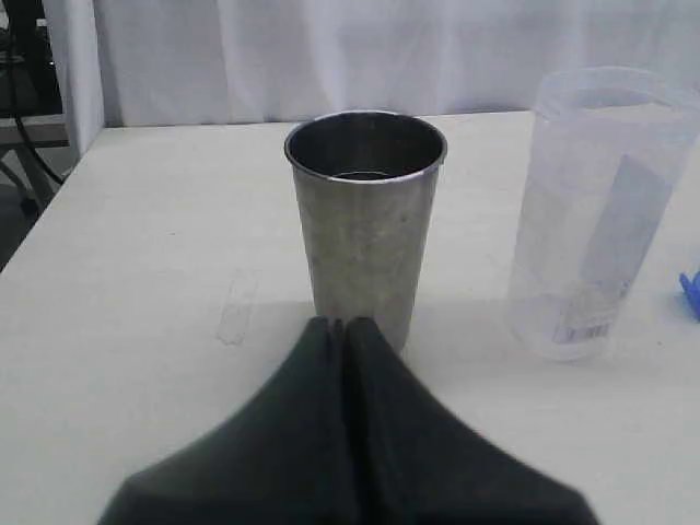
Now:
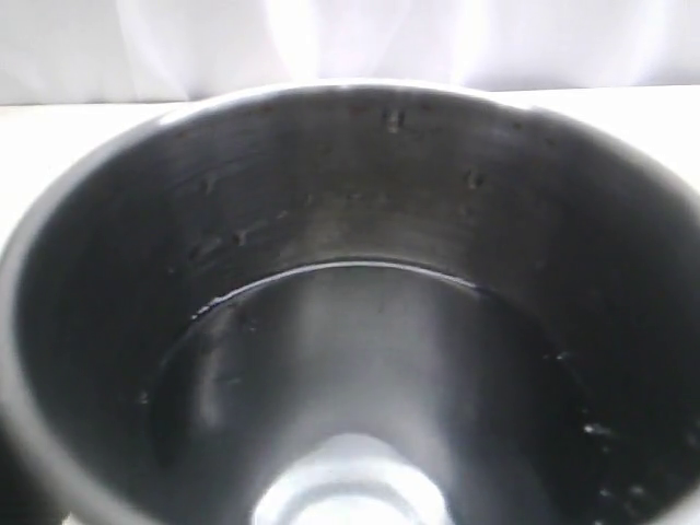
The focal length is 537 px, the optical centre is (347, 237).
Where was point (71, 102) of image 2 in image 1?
[191, 124]
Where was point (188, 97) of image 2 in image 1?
[264, 121]
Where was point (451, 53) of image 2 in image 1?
[435, 88]
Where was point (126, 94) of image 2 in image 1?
[225, 119]
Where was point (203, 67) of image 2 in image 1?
[275, 101]
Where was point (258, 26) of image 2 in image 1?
[310, 75]
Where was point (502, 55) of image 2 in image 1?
[470, 89]
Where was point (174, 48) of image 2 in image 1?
[258, 90]
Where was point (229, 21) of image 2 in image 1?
[292, 72]
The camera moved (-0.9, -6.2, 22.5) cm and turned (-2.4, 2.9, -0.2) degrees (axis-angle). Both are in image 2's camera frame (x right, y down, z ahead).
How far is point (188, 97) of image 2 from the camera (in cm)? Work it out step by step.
Match in image 1: (264, 121)
Lens distortion: small
Corrected for the turn = (264, 121) rotated by (2.4, -2.9, 0.2) degrees = (235, 96)
Disparity in x = 235 - 188 = 47 px
Pixels from centre = 235 - 347 = -112 px
Depth = (focal length × move right - pixels from centre × move ahead) / disparity = (537 × (-0.9) - (-112) × 22.5) / 47 = (-483.3 - (-2520)) / 47 = 2036.7 / 47 = 43.3 cm
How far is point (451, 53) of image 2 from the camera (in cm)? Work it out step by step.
Match in image 1: (435, 88)
Lens distortion: small
Corrected for the turn = (435, 88) rotated by (2.4, -2.9, 0.2) degrees = (409, 65)
Disparity in x = 409 - 451 = -42 px
Pixels from centre = 409 - 347 = 62 px
Depth = (focal length × move right - pixels from centre × move ahead) / disparity = (537 × (-0.9) - 62 × 22.5) / (-42) = (-483.3 - 1395) / (-42) = -1878.3 / (-42) = 44.7 cm
